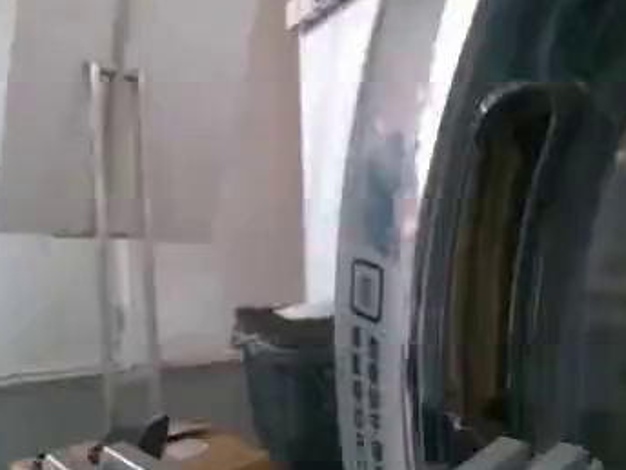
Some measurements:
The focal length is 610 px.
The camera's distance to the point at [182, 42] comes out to 1.32 m.
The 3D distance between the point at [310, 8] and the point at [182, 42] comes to 0.55 m.
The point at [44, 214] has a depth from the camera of 1.22 m.
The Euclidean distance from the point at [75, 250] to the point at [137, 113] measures 1.55 m.
